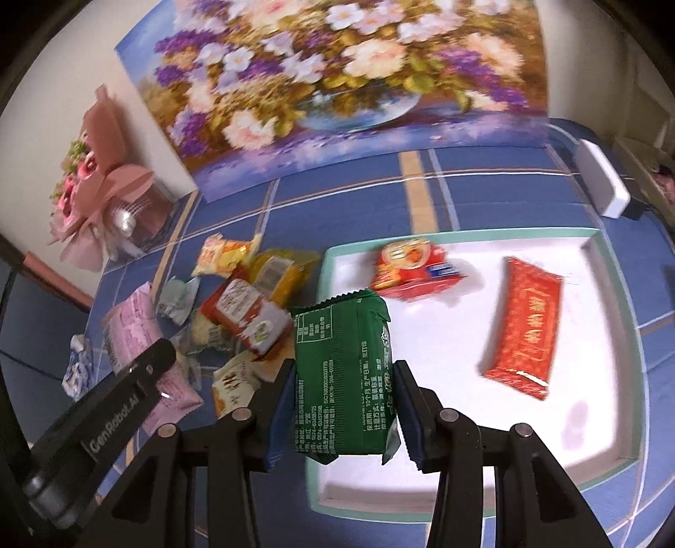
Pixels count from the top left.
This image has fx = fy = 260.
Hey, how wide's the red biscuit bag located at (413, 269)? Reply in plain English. To grasp the red biscuit bag located at (413, 269), the gripper must open about 5.5 centimeters.
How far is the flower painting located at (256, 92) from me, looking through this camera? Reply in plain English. Measured from the camera, the flower painting located at (256, 92) is 25.5 centimeters away.
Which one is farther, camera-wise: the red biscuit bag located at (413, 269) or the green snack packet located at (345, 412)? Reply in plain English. Comparing the green snack packet located at (345, 412) and the red biscuit bag located at (413, 269), the more distant object is the red biscuit bag.
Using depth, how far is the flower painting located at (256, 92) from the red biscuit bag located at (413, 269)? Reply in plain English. The actual distance between the flower painting located at (256, 92) and the red biscuit bag located at (413, 269) is close to 31.5 centimeters.
